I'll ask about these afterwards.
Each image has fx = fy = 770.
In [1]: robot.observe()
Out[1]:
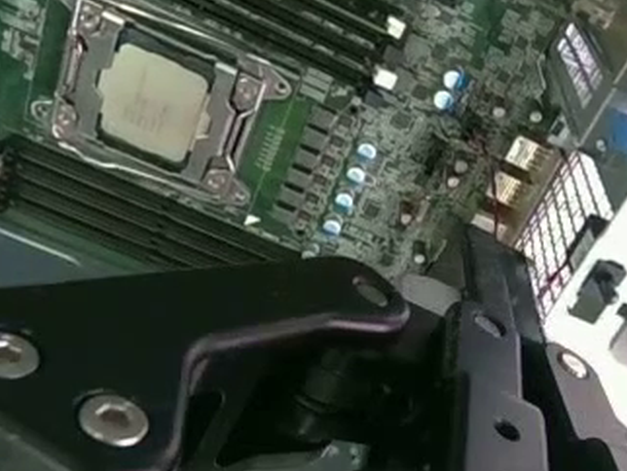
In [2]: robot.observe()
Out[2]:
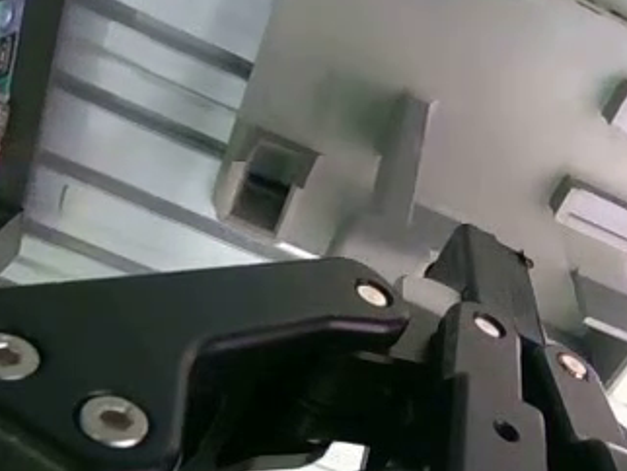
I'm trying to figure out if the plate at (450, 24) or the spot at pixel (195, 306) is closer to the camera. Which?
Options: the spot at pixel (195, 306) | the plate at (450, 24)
the spot at pixel (195, 306)
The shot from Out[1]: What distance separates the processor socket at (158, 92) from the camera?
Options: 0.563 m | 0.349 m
0.349 m
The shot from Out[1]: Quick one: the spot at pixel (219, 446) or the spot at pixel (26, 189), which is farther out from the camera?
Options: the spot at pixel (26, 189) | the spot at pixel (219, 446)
the spot at pixel (26, 189)
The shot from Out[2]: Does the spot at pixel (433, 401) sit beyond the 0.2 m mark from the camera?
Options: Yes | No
No
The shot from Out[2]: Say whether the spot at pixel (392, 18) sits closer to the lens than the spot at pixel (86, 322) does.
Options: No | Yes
No
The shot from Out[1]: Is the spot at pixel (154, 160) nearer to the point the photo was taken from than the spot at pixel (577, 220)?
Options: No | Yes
No
